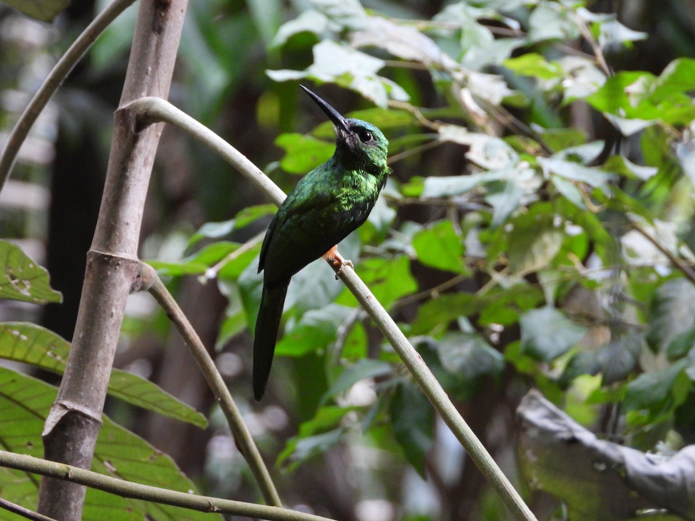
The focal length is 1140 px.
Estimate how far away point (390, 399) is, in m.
0.926
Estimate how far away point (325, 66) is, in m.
0.901
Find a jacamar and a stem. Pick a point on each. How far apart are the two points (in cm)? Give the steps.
Jacamar: pixel (317, 224), depth ≈ 72.4 cm
Stem: pixel (214, 383), depth ≈ 68.6 cm
Offset across the image ≈ 11.5 cm
Depth offset = 72.4 − 68.6 = 3.8 cm
Distance = √(offset across the image² + depth offset²) = √(11.5² + 3.8²) = 12.1 cm
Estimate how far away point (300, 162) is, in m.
0.951
